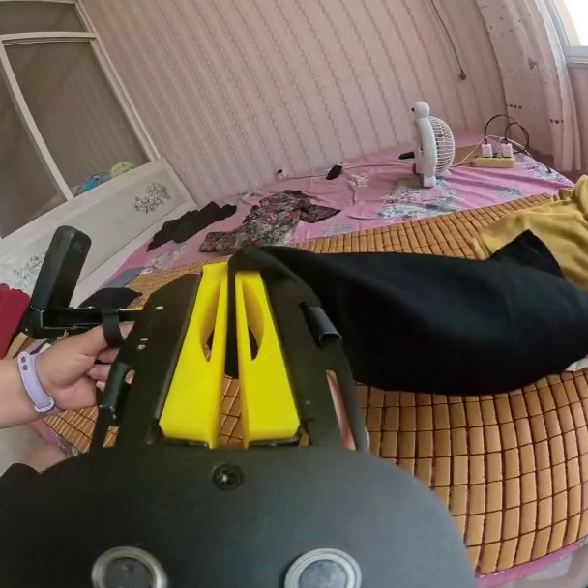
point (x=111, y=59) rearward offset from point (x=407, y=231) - 56.9 centimetres.
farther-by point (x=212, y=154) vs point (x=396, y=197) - 87.0 centimetres.
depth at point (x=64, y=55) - 100.4 centimetres.
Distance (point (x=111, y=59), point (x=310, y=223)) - 224.6 centimetres.
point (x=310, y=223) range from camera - 103.0 centimetres.
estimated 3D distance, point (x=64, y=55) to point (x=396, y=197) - 249.2 centimetres.
